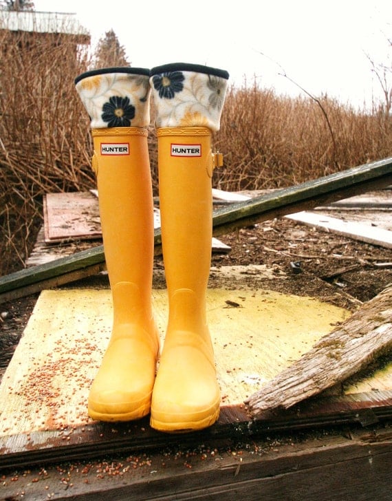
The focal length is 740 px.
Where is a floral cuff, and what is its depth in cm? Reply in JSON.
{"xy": [188, 95], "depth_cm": 122.9}
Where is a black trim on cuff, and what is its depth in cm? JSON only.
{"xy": [189, 69], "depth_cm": 121.9}
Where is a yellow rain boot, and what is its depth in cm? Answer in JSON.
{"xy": [186, 242], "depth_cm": 127.2}
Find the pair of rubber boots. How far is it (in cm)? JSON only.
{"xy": [135, 239], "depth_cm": 133.3}
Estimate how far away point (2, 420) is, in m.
1.181
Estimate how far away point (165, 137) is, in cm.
125.4
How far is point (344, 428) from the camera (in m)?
1.208
